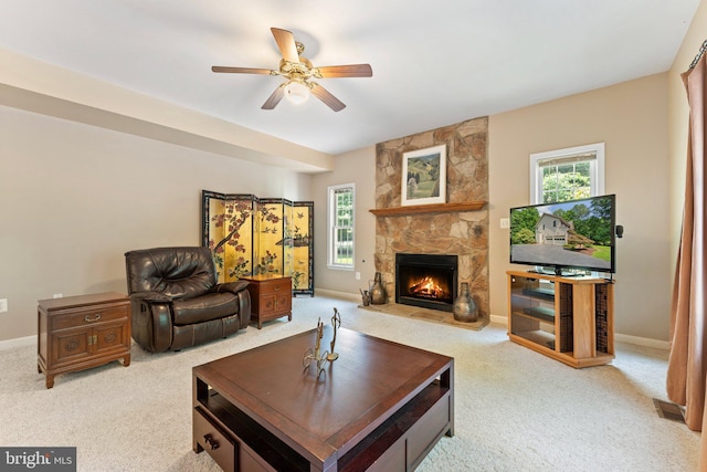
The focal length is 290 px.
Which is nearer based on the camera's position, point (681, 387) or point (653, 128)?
point (681, 387)

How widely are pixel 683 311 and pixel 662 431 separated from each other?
2.45ft

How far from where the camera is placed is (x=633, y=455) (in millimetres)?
1508

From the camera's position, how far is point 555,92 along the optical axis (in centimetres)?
327

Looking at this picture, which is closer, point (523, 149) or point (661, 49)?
point (661, 49)

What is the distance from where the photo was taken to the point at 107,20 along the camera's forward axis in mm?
2139

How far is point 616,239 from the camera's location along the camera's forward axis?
311cm

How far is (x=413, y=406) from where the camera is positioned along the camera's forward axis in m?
1.50

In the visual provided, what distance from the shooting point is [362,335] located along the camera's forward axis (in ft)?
6.98

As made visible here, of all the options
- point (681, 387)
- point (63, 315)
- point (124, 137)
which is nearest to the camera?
point (681, 387)

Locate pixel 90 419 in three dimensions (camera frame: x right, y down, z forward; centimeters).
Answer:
(-163, 114, 181)

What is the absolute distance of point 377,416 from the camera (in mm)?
1178

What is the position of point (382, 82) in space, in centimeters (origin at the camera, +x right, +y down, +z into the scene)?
(30, -159, 302)

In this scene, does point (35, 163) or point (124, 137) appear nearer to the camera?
point (35, 163)

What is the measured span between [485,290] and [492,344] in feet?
3.43

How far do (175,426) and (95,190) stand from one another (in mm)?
3078

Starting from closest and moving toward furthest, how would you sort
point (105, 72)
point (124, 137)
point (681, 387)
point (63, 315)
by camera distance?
point (681, 387) → point (63, 315) → point (105, 72) → point (124, 137)

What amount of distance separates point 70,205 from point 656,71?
20.6ft

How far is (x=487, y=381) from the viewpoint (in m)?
2.29

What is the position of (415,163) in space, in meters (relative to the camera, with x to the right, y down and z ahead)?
(0.98, -1.15, 4.59)

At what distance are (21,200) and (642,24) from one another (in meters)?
5.81

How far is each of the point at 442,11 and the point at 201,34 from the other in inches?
72.6

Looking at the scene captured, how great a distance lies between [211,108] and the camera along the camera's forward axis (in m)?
3.58
